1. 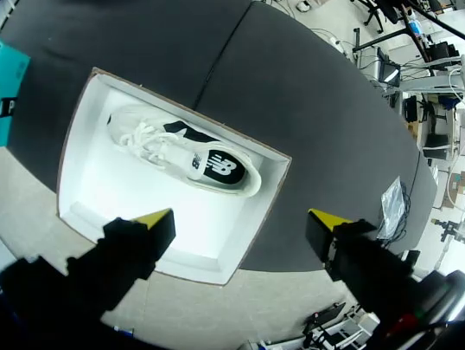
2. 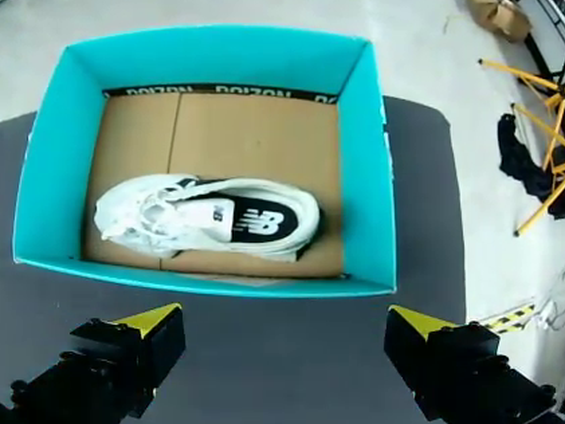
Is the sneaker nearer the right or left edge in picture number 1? Left.
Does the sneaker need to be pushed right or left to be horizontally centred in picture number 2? Right.
